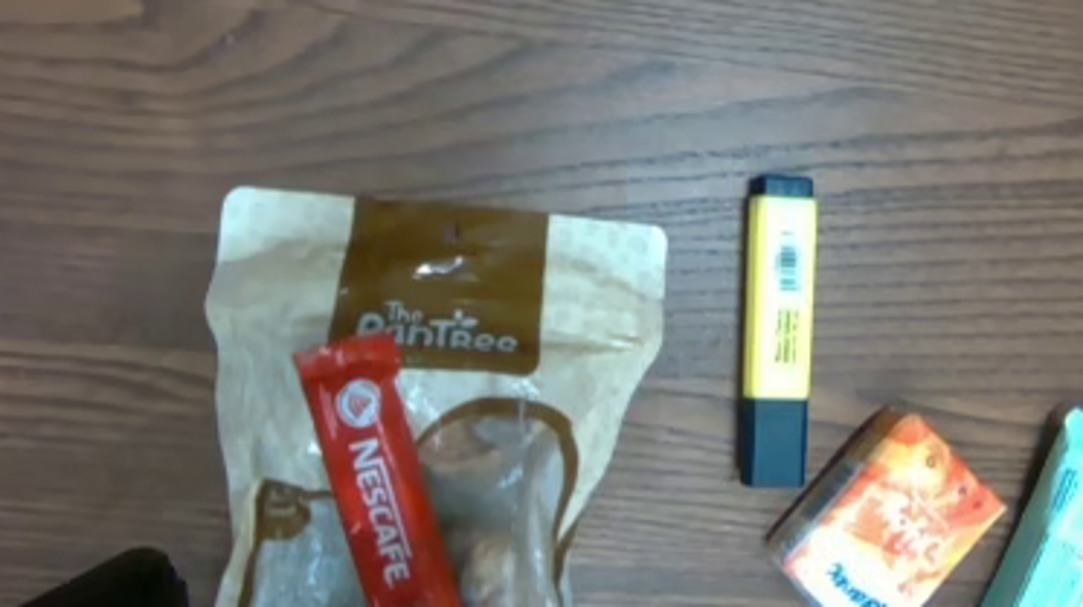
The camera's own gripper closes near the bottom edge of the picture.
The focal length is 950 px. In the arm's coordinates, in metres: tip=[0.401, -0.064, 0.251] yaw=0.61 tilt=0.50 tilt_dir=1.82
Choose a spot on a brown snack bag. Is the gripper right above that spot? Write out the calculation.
Brown snack bag: at (509, 294)
Spot straight below the gripper: (541, 376)
Gap right in the picture ≈ -0.011 m
Gap up in the picture ≈ 0.027 m
Picture right, in the arm's axes = (cos(yaw), sin(yaw)) = (cos(0.61), sin(0.61)) = (0.820, 0.573)
Picture up, in the arm's axes = (-sin(yaw), cos(yaw)) = (-0.573, 0.820)
Move = gap right × picture right + gap up × picture up = -0.011 × (0.820, 0.573) + 0.027 × (-0.573, 0.820) = (-0.024, 0.016) m
Goal = tip + move = (0.401, -0.064) + (-0.024, 0.016) = (0.377, -0.048) m
Distance to move = √((-0.024)² + 0.016²) = 0.029 m
Lined up (within 0.02 m)? 0.029 ≥ 0.02, so no
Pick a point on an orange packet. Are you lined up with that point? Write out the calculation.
Orange packet: at (895, 512)
Spot straight below the gripper: (541, 376)
Gap right in the picture ≈ 0.129 m
Gap up in the picture ≈ -0.051 m
Picture right, in the arm's axes = (cos(yaw), sin(yaw)) = (cos(0.61), sin(0.61)) = (0.820, 0.573)
Picture up, in the arm's axes = (-sin(yaw), cos(yaw)) = (-0.573, 0.820)
Move = gap right × picture right + gap up × picture up = 0.129 × (0.820, 0.573) + (-0.051) × (-0.573, 0.820) = (0.135, 0.032) m
Goal = tip + move = (0.401, -0.064) + (0.135, 0.032) = (0.536, -0.032) m
Distance to move = √(0.135² + 0.032²) = 0.139 m
Lined up (within 0.02 m)? 0.139 ≥ 0.02, so no
